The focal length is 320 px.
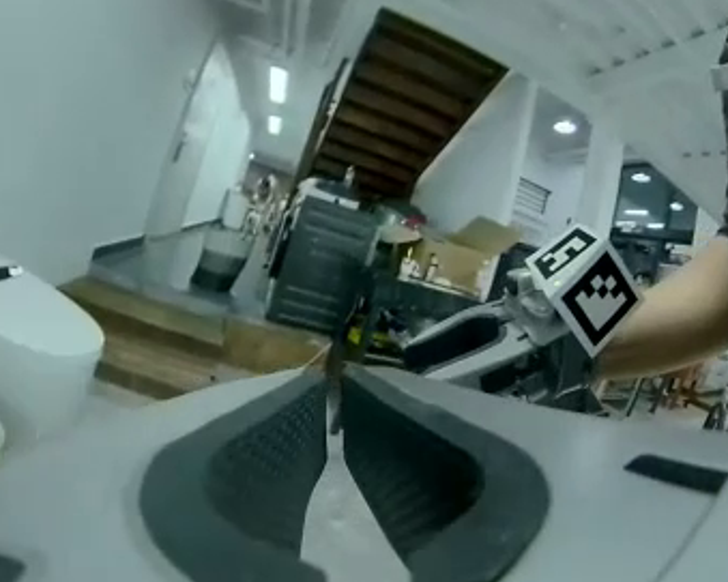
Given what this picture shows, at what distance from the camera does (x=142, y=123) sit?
5.310 ft

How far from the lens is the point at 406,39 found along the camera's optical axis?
210.2cm

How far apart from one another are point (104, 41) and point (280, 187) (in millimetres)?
4114

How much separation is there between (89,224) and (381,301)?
1.706 metres

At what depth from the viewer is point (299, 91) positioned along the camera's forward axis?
11.285 feet

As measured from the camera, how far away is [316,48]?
8.494 ft

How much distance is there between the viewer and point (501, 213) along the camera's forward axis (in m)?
2.425

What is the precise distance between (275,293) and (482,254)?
135.8 cm

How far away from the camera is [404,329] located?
2.166 metres

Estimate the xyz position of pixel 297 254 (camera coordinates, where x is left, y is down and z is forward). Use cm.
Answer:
(40.4, -21.5, 195.3)

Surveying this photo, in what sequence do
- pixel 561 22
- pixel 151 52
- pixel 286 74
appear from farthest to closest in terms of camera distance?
pixel 286 74 → pixel 561 22 → pixel 151 52

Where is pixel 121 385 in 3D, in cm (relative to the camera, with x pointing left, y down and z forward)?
(107.8, 49.3, 127.8)

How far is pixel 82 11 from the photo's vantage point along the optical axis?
0.681 meters

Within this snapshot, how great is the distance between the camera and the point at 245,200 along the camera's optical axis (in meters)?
4.848

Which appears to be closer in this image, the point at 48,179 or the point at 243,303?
the point at 48,179

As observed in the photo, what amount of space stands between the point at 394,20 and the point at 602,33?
5.163 feet

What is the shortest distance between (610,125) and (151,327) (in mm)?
3862

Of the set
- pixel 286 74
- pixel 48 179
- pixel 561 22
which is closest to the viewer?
pixel 48 179

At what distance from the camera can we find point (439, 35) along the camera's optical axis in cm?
200.8

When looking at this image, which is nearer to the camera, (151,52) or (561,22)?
(151,52)

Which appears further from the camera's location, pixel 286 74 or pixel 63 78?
pixel 286 74

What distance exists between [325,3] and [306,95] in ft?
5.270

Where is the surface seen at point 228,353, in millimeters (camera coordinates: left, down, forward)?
(786, 395, 1862)
